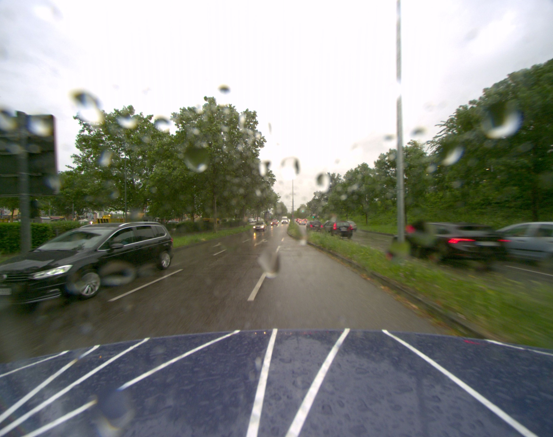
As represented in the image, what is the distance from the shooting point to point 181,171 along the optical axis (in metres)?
19.6

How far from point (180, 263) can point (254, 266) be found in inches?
132

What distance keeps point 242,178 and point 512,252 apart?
73.1 feet

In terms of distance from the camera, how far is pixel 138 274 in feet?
19.7

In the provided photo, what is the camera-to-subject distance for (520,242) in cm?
536

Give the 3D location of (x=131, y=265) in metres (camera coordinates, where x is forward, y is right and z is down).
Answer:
(5.71, -3.92, 1.27)

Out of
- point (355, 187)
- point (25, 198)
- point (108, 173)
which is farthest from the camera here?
point (355, 187)

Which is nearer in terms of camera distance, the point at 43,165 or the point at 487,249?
the point at 487,249

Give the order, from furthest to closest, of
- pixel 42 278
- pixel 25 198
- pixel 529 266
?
1. pixel 25 198
2. pixel 529 266
3. pixel 42 278

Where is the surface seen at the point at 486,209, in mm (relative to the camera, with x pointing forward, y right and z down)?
(23689, 23230, -1017)

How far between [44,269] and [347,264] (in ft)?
25.0

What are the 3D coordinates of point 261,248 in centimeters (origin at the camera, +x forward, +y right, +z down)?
(1274, -89, 183)

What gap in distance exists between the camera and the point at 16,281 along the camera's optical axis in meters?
3.84

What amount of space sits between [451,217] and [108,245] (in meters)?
29.1

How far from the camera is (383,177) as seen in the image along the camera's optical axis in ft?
84.5

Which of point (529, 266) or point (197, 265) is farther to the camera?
point (197, 265)

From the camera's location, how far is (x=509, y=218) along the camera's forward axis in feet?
64.1

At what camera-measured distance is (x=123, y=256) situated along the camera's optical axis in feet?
18.0

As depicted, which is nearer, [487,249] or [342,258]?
[487,249]

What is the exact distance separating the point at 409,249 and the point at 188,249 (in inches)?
486

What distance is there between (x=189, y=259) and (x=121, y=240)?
3.76 metres

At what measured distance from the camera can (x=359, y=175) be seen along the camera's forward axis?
43.9 meters

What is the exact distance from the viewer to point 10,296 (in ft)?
12.4
